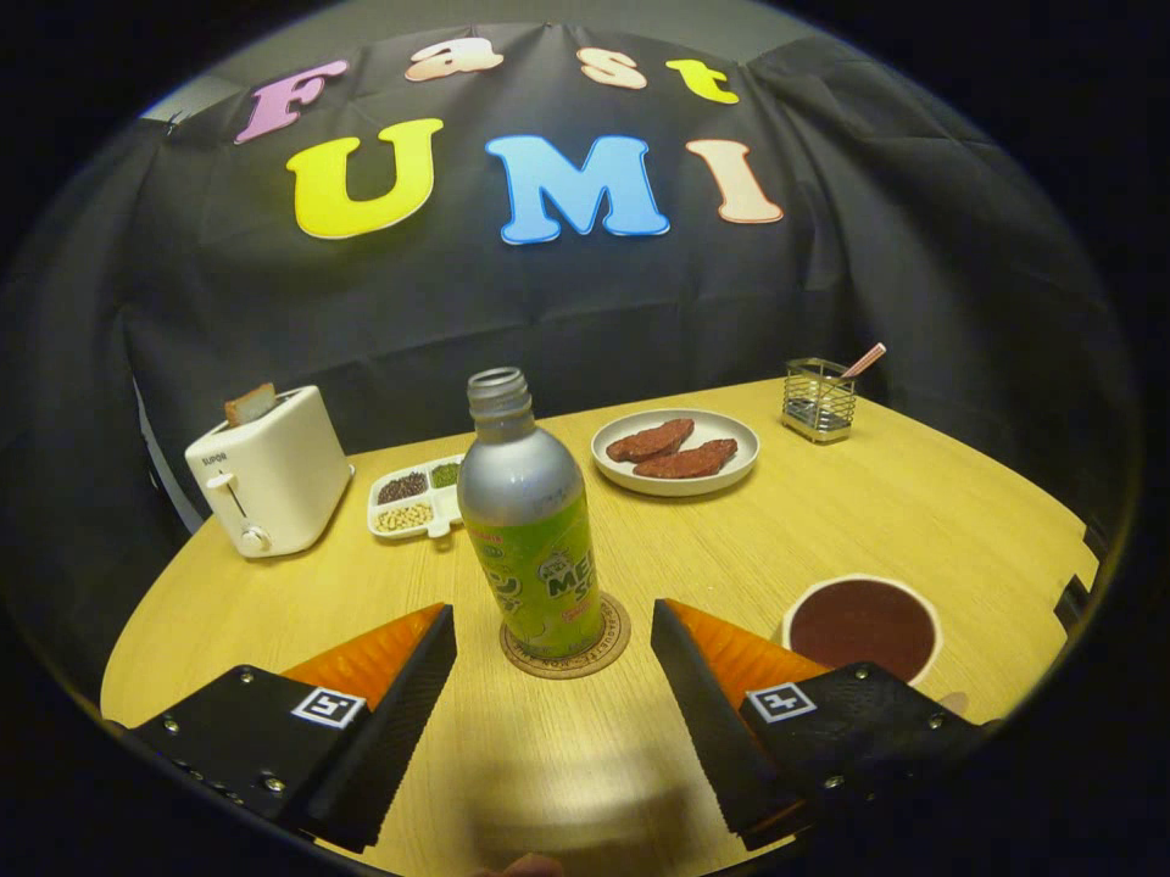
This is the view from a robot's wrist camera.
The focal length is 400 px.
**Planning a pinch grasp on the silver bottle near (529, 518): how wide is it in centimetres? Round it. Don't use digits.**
five centimetres

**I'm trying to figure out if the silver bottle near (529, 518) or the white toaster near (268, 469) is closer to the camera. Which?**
the silver bottle

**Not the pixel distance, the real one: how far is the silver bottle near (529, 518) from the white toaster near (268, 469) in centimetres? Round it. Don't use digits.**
thirty-one centimetres

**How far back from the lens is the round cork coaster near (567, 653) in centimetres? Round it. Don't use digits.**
twenty-two centimetres

